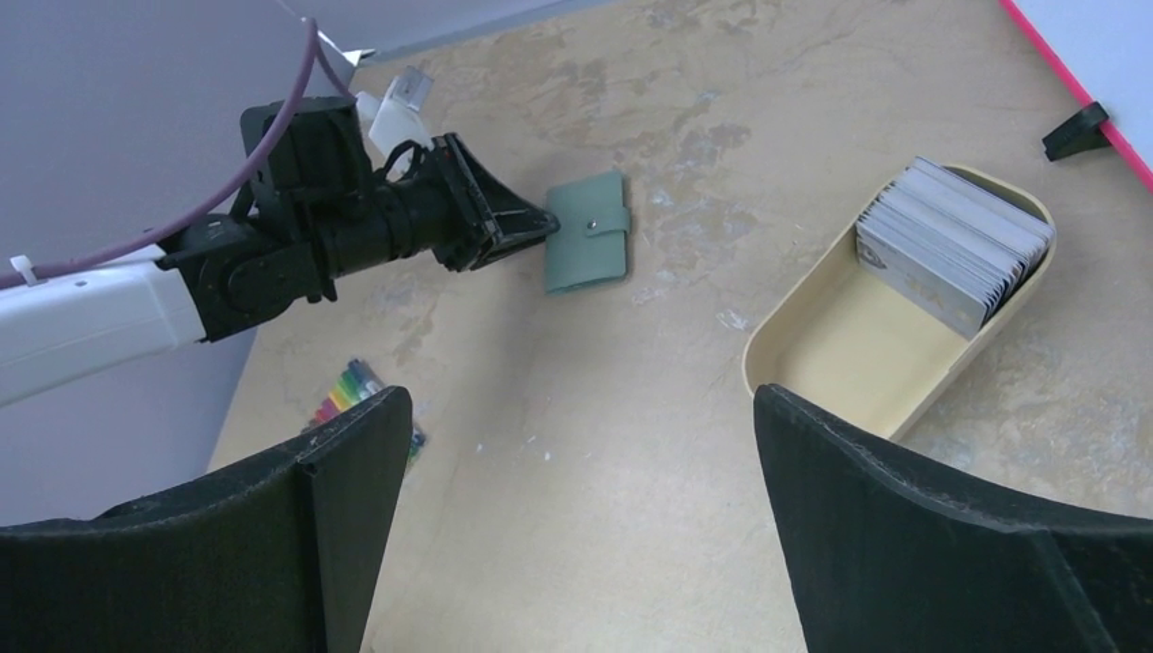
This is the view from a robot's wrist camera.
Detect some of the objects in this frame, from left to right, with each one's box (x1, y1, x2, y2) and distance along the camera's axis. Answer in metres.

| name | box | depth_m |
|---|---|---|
| beige tray | [742, 165, 1055, 439] | 0.390 |
| white card stack | [857, 158, 1055, 339] | 0.321 |
| black binder clip | [1043, 101, 1109, 162] | 0.336 |

